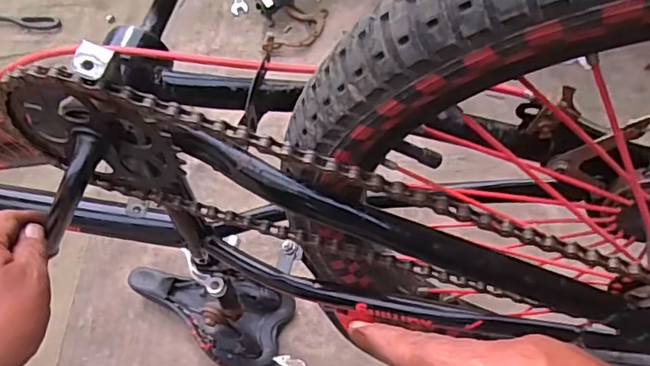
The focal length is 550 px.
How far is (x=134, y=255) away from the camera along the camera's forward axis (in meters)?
0.80

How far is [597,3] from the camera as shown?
0.661 ft

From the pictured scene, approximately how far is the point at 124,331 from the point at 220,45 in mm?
512

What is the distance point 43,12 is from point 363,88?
936 mm

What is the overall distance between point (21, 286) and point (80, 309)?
0.50 m

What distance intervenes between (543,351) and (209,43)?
2.803 feet

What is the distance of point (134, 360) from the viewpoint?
28.51 inches

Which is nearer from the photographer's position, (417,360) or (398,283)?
(417,360)

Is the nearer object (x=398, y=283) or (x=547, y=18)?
(x=547, y=18)

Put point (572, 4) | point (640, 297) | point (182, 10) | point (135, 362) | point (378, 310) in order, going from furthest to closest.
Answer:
point (182, 10)
point (135, 362)
point (378, 310)
point (640, 297)
point (572, 4)

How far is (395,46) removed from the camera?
242mm

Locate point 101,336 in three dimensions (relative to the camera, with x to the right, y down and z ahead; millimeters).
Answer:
(-315, 215, 737)

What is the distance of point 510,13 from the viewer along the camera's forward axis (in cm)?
21.1

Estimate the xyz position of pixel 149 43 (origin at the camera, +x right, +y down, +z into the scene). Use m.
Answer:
(-0.115, -0.091, 0.357)

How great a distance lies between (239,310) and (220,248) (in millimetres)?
213

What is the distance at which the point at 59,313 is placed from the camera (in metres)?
0.74

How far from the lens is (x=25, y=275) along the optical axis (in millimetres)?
306

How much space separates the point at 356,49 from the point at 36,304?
9.06 inches

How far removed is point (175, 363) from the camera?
72.5 cm

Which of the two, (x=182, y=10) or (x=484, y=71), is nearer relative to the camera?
(x=484, y=71)

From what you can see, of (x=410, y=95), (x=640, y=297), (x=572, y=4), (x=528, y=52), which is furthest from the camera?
(x=640, y=297)

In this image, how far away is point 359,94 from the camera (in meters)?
0.27

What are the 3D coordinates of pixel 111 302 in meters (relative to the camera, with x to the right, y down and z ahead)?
(-0.309, 0.172, 0.763)
